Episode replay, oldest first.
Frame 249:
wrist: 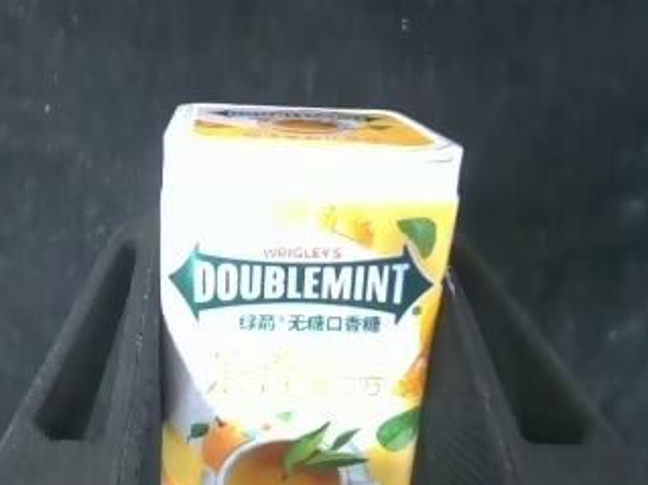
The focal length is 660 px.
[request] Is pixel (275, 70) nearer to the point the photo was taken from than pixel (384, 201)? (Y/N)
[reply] N
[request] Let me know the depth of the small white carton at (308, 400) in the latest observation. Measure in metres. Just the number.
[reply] 0.100
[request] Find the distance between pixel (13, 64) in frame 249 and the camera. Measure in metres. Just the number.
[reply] 0.112
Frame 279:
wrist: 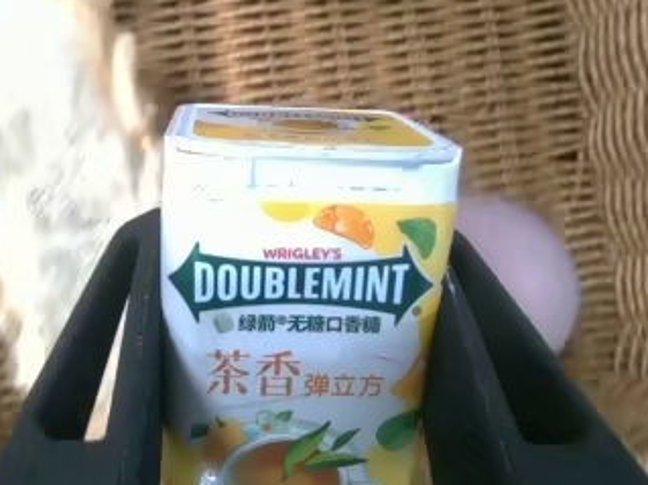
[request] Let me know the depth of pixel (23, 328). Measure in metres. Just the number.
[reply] 0.173
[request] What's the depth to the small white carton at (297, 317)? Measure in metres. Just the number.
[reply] 0.106
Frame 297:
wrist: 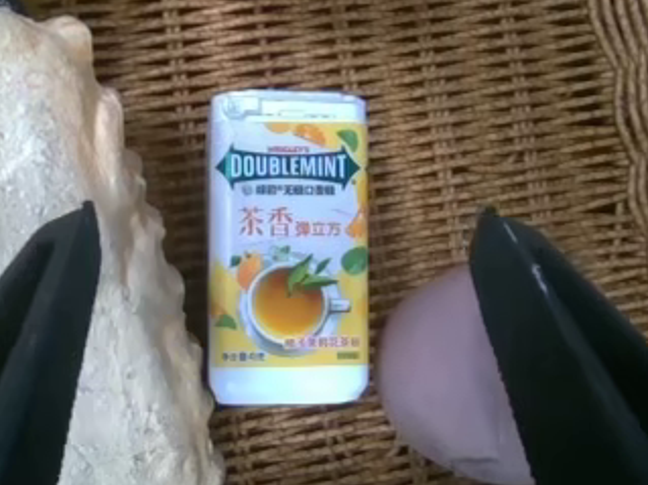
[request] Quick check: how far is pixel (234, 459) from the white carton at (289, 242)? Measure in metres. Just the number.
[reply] 0.080
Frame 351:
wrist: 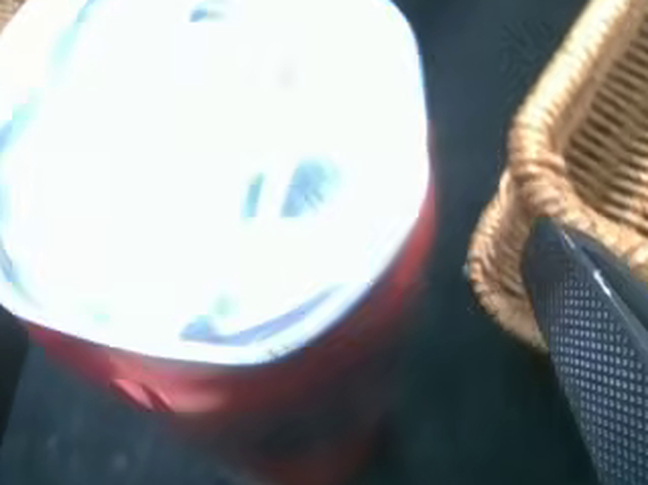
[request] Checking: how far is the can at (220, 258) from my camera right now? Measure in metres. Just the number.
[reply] 0.079
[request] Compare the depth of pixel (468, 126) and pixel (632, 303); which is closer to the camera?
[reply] pixel (632, 303)
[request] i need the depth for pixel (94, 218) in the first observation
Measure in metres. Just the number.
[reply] 0.123
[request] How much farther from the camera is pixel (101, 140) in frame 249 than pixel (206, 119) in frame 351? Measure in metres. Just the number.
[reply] 0.034
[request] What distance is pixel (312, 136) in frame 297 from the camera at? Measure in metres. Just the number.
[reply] 0.167
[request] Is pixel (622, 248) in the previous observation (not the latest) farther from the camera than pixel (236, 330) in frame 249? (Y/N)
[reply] Y
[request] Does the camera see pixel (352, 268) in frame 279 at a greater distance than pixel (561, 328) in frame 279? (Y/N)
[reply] N
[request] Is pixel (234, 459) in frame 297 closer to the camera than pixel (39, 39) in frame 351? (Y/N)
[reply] N
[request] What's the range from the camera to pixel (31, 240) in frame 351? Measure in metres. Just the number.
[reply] 0.078
